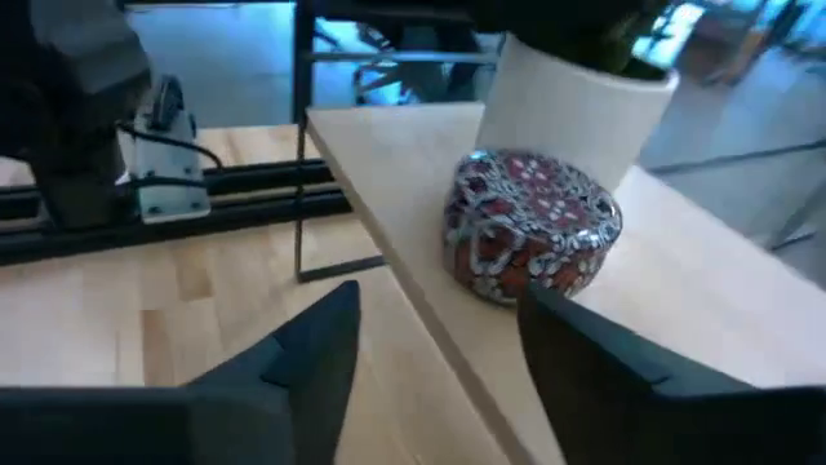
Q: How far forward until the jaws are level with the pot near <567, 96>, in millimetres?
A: around 75 millimetres
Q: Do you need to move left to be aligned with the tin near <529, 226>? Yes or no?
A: no
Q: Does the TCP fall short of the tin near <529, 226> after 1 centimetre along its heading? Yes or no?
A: yes
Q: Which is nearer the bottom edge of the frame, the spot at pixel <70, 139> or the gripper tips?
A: the gripper tips
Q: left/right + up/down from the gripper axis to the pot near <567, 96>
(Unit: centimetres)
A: 5.0 centimetres right, 4.8 centimetres up
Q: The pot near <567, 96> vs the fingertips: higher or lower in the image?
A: higher
